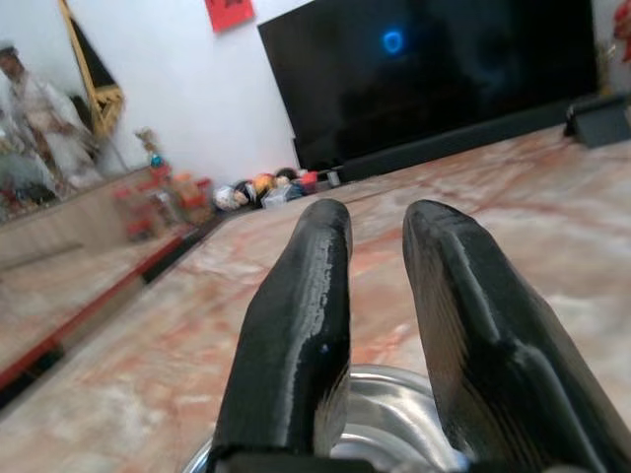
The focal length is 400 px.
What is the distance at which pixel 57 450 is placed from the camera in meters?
0.350

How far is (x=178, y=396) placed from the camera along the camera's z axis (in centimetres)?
35.7

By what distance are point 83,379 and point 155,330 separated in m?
0.092

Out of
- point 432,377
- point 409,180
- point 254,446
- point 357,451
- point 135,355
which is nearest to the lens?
point 254,446

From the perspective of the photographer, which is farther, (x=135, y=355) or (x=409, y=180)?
(x=409, y=180)

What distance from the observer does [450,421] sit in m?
0.074

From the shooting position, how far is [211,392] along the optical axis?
1.126 ft

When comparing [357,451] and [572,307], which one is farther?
[572,307]

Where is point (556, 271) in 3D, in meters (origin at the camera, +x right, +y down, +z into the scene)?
(0.203, 0.032, 0.334)

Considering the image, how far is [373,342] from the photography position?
0.322m

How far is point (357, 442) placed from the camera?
8.12 inches

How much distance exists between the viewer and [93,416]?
1.242 ft

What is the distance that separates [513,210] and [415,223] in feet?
1.422

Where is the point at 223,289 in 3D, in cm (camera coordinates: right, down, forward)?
(-12.6, 7.7, 55.1)

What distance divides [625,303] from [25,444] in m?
0.519

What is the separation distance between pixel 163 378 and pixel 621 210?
47.6 cm

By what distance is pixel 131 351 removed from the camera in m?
0.475

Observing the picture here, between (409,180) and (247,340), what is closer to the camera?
(247,340)

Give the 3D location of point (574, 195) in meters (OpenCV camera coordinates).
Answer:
(0.292, -0.043, 0.446)

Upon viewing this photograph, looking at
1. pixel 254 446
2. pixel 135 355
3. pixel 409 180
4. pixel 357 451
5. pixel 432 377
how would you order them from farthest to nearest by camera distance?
pixel 409 180, pixel 135 355, pixel 357 451, pixel 432 377, pixel 254 446

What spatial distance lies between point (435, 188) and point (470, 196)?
9.3cm

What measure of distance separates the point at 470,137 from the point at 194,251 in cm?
63.6

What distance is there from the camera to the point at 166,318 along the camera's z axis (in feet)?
1.741
